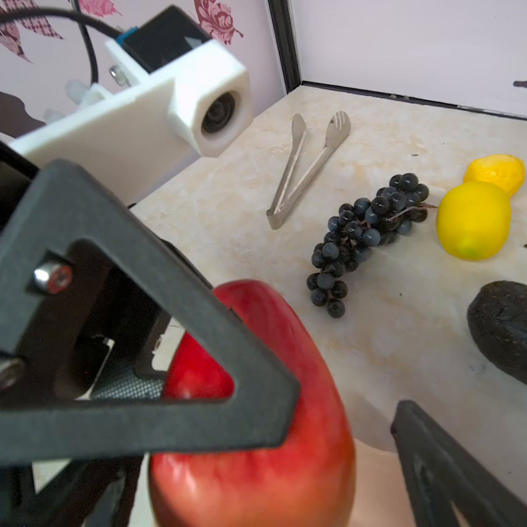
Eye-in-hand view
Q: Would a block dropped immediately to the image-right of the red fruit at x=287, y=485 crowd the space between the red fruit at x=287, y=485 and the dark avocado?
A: Yes
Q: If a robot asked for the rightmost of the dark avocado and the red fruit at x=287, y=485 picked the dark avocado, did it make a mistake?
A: No
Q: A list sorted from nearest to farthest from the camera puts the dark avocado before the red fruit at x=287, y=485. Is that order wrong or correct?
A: Wrong
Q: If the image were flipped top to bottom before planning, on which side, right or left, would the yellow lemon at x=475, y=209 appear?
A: Right
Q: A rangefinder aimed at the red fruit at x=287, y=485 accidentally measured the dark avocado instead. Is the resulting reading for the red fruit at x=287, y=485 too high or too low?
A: Too high
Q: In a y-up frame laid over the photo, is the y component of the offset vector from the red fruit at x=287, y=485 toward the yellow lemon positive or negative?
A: Positive
